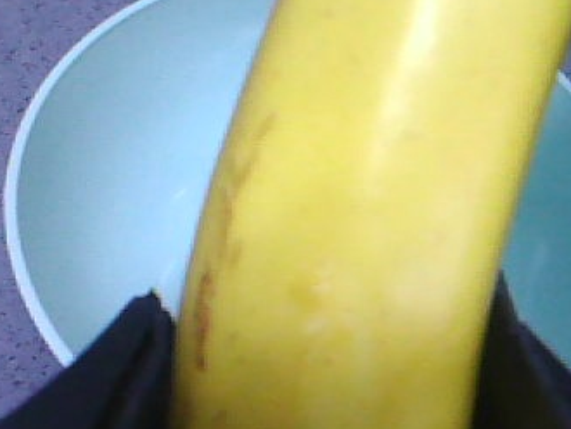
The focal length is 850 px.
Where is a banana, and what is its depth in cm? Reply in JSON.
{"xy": [357, 217], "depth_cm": 9.6}
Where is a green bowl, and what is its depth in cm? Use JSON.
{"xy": [125, 121], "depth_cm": 31.2}
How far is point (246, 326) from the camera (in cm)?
9.7
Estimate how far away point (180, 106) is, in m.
0.33
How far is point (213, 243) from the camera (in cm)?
10.3
